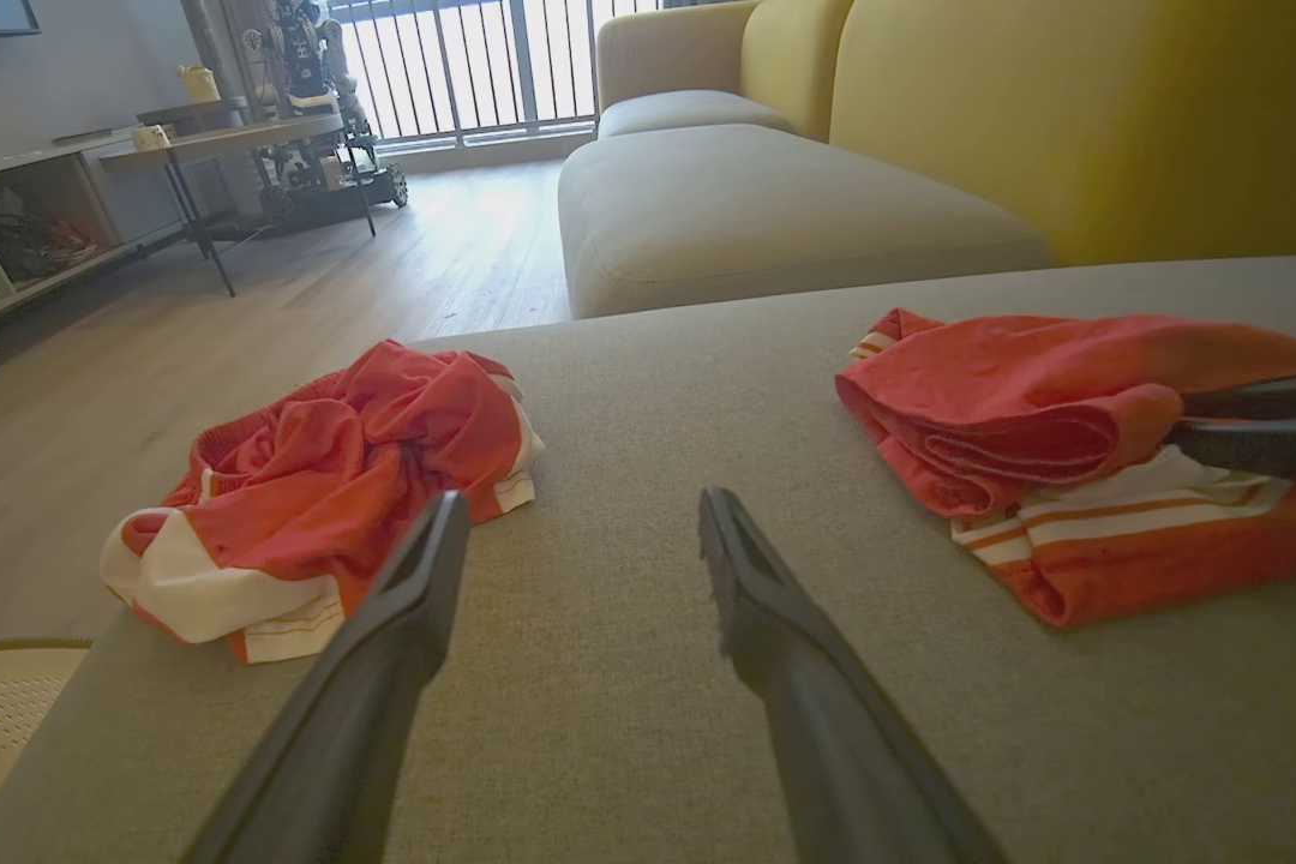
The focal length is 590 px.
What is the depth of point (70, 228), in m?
1.99
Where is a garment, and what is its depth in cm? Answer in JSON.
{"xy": [246, 562], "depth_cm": 23.6}
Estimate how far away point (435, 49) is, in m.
3.51
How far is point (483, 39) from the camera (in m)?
3.47
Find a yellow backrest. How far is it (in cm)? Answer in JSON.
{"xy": [1137, 118], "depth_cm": 58.8}
